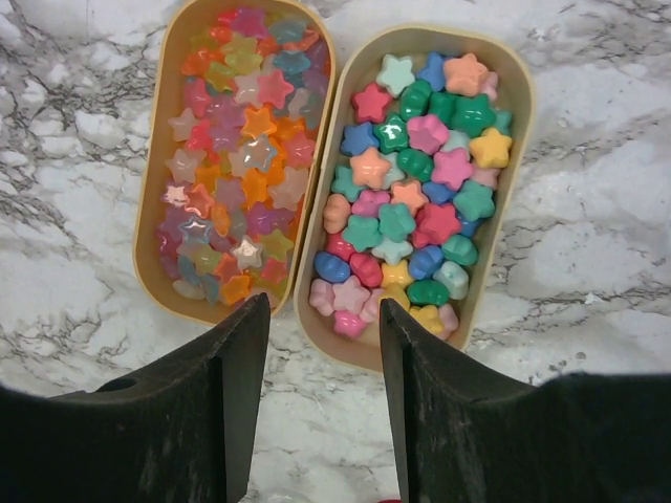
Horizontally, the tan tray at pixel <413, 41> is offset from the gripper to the right.
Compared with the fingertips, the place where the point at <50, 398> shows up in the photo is lower.
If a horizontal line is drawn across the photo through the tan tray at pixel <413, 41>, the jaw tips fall below it.
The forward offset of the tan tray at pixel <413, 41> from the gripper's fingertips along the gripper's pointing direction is 0.149 metres.
